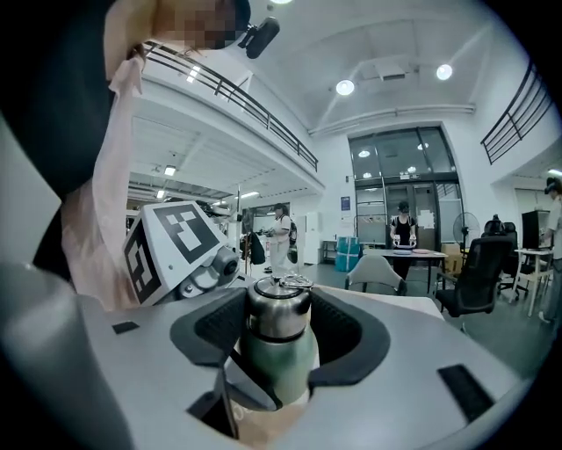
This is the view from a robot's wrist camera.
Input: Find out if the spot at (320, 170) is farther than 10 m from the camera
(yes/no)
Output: No
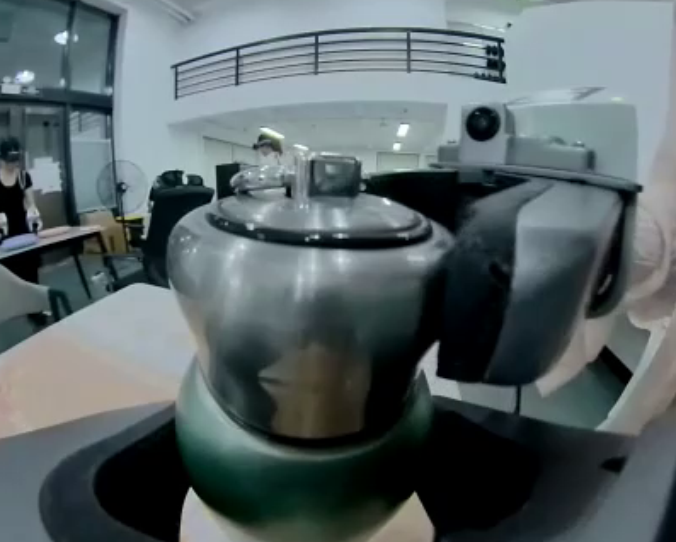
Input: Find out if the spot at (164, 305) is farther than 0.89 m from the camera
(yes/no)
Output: No
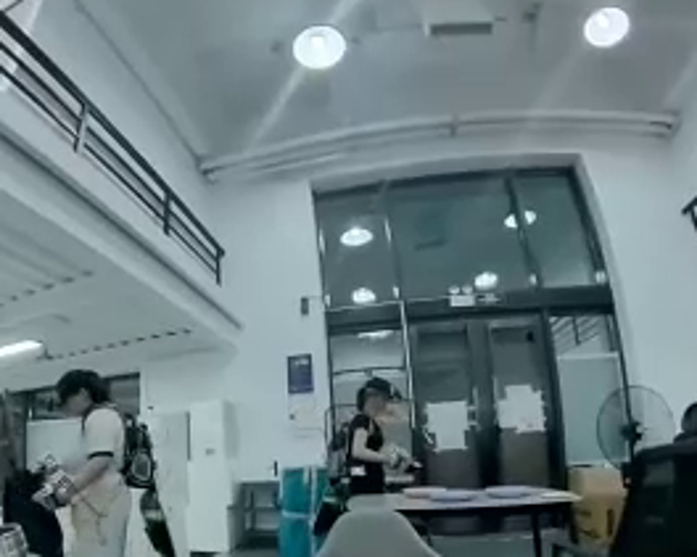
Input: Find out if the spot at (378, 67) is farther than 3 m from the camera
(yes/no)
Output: Yes
